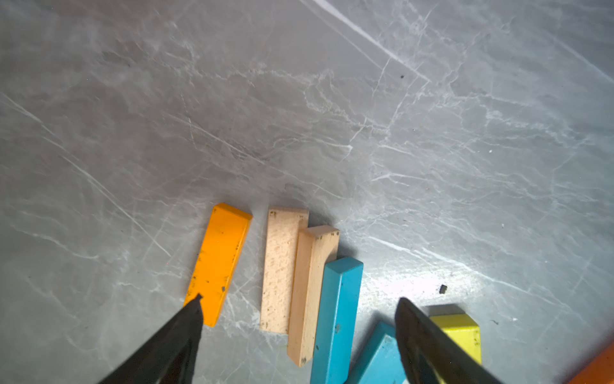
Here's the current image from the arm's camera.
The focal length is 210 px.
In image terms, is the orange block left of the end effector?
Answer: yes
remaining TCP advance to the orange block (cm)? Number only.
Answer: 5.8
